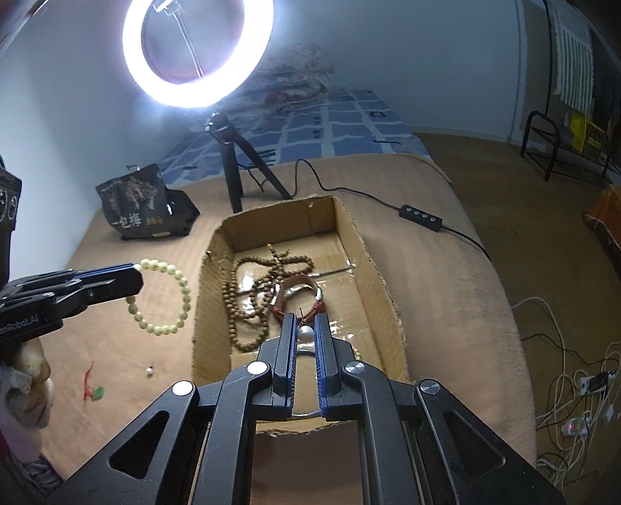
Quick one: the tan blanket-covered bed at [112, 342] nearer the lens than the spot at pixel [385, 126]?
Yes
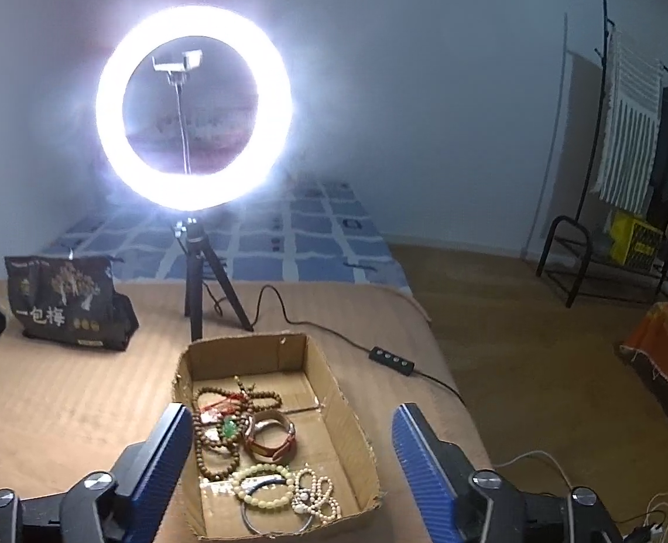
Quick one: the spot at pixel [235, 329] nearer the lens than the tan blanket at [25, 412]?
No
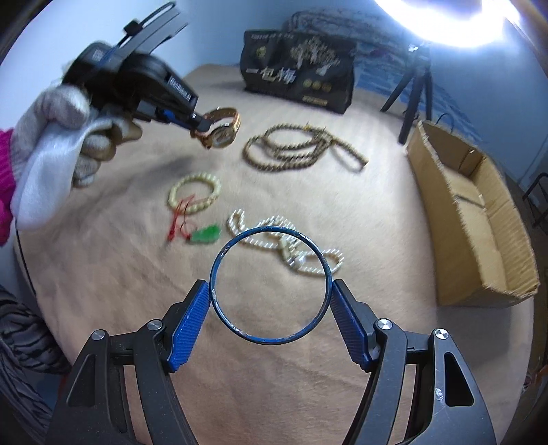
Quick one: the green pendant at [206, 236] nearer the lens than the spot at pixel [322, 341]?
No
